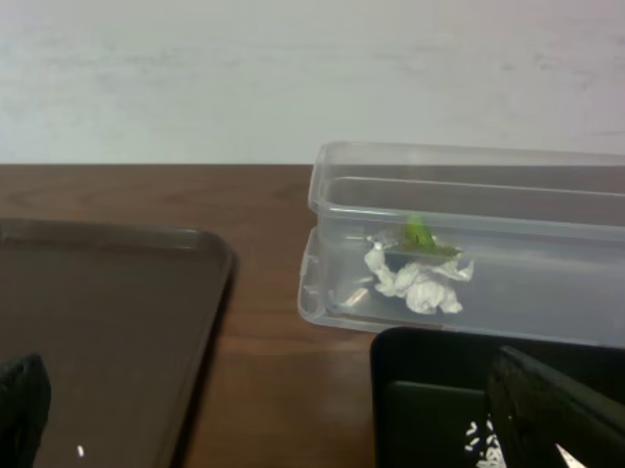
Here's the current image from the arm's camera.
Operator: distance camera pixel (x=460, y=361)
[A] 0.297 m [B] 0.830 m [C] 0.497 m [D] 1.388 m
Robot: A
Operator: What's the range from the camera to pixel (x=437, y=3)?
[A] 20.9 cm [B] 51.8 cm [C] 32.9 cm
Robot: B
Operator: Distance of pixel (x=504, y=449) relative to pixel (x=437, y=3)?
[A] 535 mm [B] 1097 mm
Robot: A
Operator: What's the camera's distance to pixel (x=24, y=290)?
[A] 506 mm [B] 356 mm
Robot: B
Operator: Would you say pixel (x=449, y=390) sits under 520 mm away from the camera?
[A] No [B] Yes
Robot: B
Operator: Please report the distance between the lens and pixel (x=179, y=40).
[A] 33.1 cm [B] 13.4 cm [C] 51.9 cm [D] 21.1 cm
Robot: C
